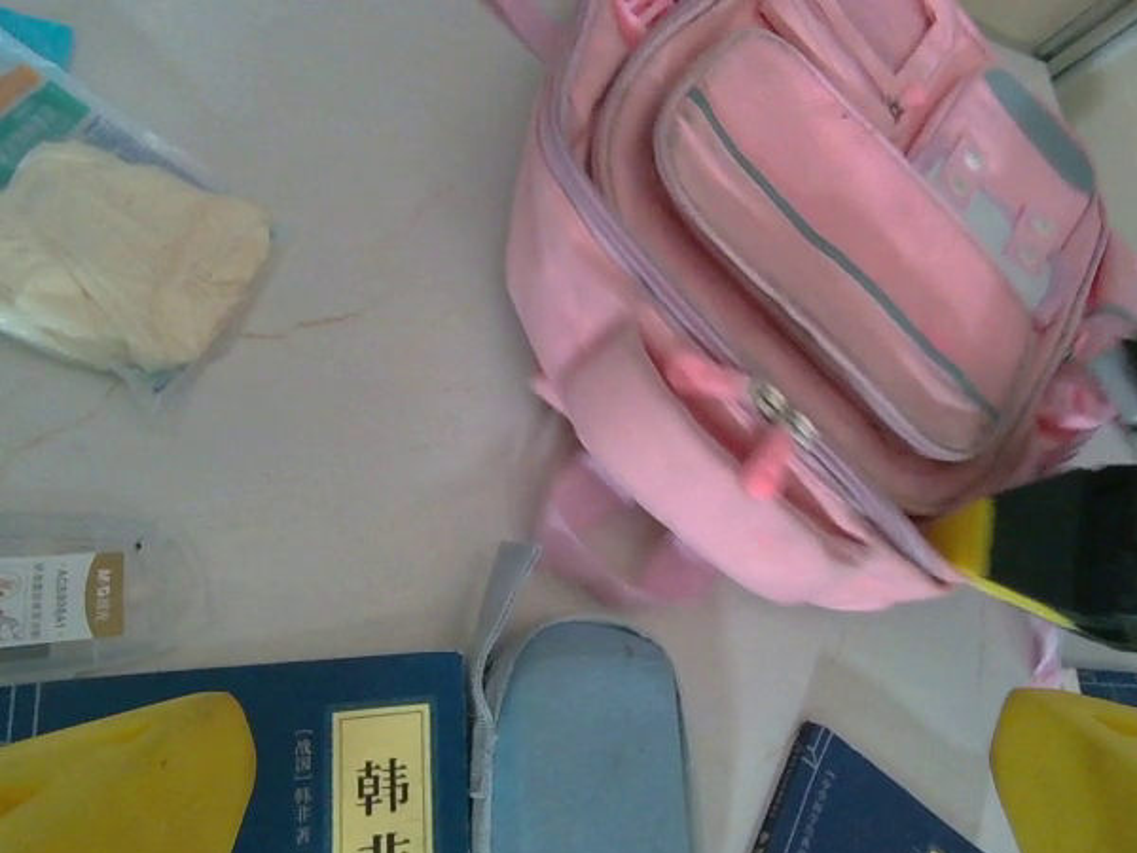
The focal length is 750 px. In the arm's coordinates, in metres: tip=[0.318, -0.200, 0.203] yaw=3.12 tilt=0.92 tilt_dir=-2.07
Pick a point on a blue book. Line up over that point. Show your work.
Blue book: pixel (360, 806)
Going straight down, the gripper lands at: (342, 724)
Gap right in the picture ≈ 0.008 m
Gap up in the picture ≈ -0.025 m
Picture right, in the arm's axes = (cos(yaw), sin(yaw)) = (cos(3.12), sin(3.12)) = (-1.000, 0.022)
Picture up, in the arm's axes = (-sin(yaw), cos(yaw)) = (-0.022, -1.000)
Move = gap right × picture right + gap up × picture up = 0.008 × (-1.000, 0.022) + (-0.025) × (-0.022, -1.000) = (-0.007, 0.025) m
New position = tip + move = (0.318, -0.200) + (-0.007, 0.025) = (0.311, -0.175) m
Length of the move = √((-0.007)² + 0.025²) = 0.026 m
Lined up before the move (within 0.02 m)? 0.026 ≥ 0.02, so no
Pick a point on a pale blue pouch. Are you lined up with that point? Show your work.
Pale blue pouch: pixel (578, 778)
Going straight down, the gripper lands at: (342, 724)
Gap right in the picture ≈ 0.072 m
Gap up in the picture ≈ -0.017 m
Picture right, in the arm's axes = (cos(yaw), sin(yaw)) = (cos(3.12), sin(3.12)) = (-1.000, 0.022)
Picture up, in the arm's axes = (-sin(yaw), cos(yaw)) = (-0.022, -1.000)
Move = gap right × picture right + gap up × picture up = 0.072 × (-1.000, 0.022) + (-0.017) × (-0.022, -1.000) = (-0.072, 0.019) m
New position = tip + move = (0.318, -0.200) + (-0.072, 0.019) = (0.246, -0.181) m
Length of the move = √((-0.072)² + 0.019²) = 0.074 m
Lined up (within 0.02 m)? 0.074 ≥ 0.02, so no
